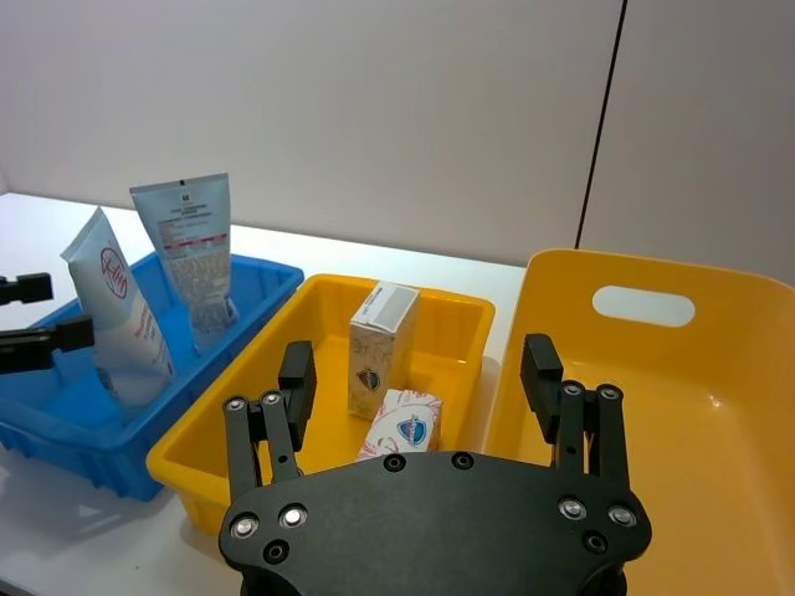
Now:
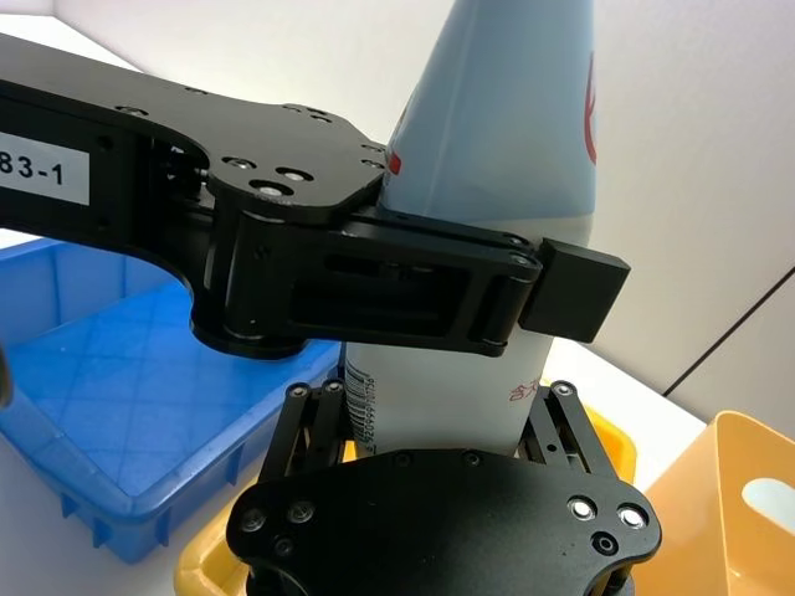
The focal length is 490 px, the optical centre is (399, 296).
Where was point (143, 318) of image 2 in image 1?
hidden
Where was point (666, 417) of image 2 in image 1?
hidden
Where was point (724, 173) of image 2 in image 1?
[488, 93]
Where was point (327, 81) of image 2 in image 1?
[204, 155]
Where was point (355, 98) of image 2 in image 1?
[229, 158]
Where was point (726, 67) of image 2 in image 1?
[446, 24]
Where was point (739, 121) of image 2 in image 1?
[475, 54]
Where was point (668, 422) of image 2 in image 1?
hidden
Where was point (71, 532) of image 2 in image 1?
[99, 497]
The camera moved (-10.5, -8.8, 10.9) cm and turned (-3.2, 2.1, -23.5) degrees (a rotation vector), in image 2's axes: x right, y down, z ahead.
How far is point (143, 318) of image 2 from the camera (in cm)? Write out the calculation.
Match in image 1: hidden, so can't triangulate
Depth ≈ 33.3 cm
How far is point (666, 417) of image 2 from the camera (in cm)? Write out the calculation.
Match in image 1: hidden, so can't triangulate
Depth ≈ 45.2 cm
